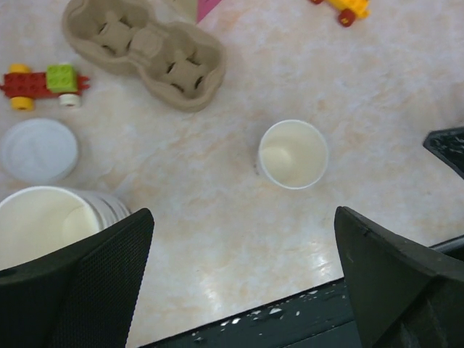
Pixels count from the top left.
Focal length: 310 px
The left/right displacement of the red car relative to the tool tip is 28 cm left.
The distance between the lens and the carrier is 41 cm.
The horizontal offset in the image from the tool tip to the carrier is 13 cm left.
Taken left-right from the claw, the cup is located 8 cm right.
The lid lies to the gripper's left.
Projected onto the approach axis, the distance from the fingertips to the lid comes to 22 cm.
